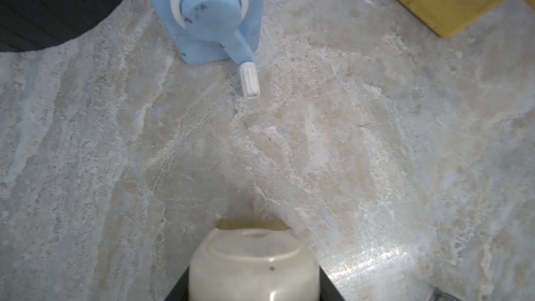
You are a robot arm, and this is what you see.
* **sideways offset of the blue sharpener at pixel (214, 11) from fingertips:** 0.017 metres to the left
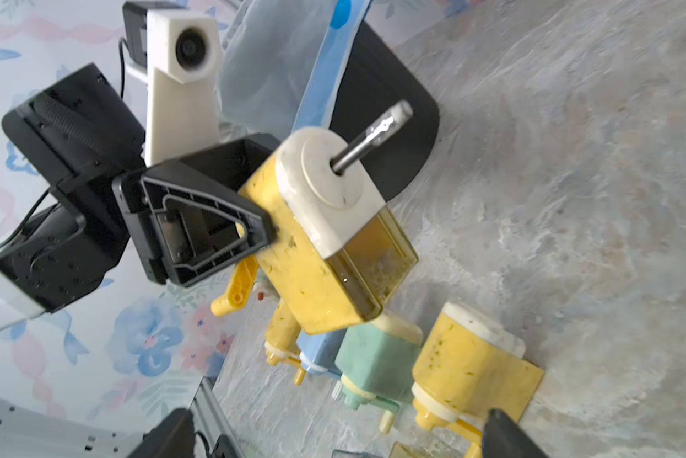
* **sideways offset of the yellow sharpener at pixel (324, 280) from fingertips:** 0.010 metres to the left
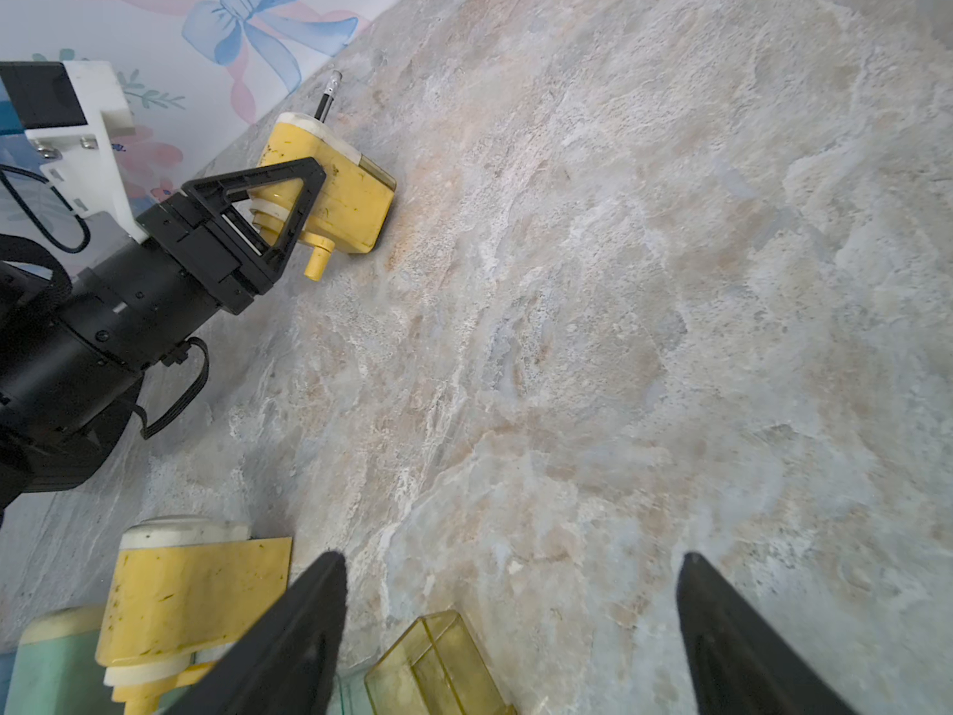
* **sideways offset of the yellow pencil sharpener at pixel (333, 196) from fingertips:** 0.132 metres to the left
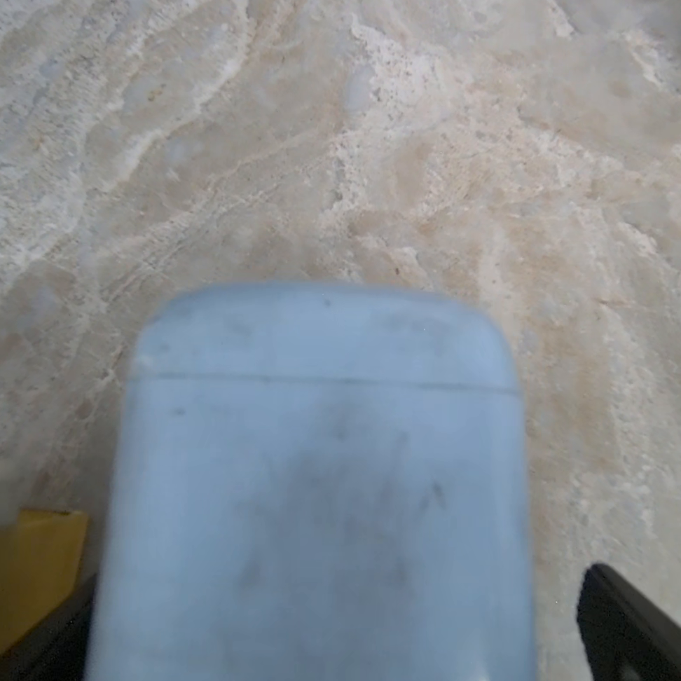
* **sideways offset of the blue pencil sharpener at pixel (314, 471) from fingertips:** 0.005 metres to the left
